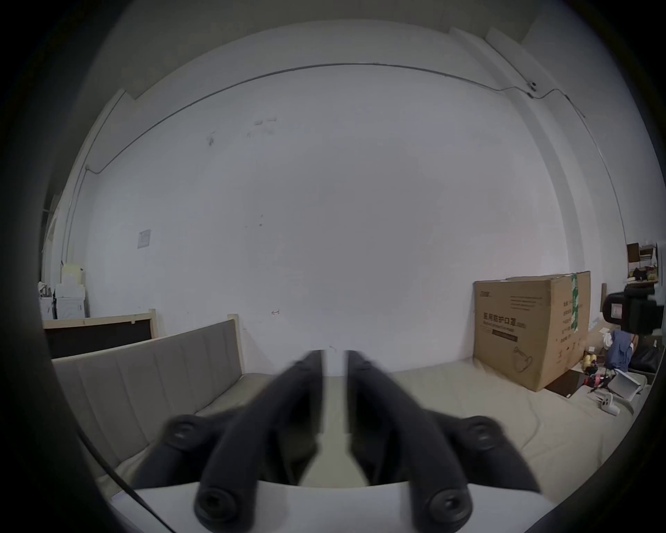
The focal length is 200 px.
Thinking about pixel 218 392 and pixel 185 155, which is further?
pixel 185 155

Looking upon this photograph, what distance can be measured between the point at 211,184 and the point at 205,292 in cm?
81.9

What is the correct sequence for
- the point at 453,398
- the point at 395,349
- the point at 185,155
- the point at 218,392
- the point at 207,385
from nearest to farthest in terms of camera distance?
the point at 453,398
the point at 207,385
the point at 218,392
the point at 395,349
the point at 185,155

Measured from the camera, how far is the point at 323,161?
1187mm

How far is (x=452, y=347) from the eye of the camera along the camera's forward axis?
1.041 meters

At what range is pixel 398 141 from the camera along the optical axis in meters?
1.163

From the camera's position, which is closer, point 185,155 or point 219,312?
point 219,312

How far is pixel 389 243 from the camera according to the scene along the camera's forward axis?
111.9 cm

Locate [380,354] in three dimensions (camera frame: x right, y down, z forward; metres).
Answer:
(0.277, 0.519, 1.068)

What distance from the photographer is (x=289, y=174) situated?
1.195 m

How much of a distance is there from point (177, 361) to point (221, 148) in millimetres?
1566

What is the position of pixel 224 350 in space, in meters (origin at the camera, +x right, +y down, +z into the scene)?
(-0.597, 0.459, 0.906)

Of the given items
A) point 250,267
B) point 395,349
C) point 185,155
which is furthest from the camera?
point 185,155

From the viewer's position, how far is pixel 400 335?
3.517 ft

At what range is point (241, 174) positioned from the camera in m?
1.225

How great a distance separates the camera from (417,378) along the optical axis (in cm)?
90.1

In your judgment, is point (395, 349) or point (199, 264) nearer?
point (395, 349)

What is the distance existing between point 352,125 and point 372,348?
4.986ft

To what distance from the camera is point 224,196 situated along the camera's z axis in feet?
3.995

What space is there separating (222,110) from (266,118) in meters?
0.617

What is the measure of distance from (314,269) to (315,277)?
0.047m

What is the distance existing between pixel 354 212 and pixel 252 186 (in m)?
0.726

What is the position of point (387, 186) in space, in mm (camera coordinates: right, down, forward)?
(341, -511, 1144)
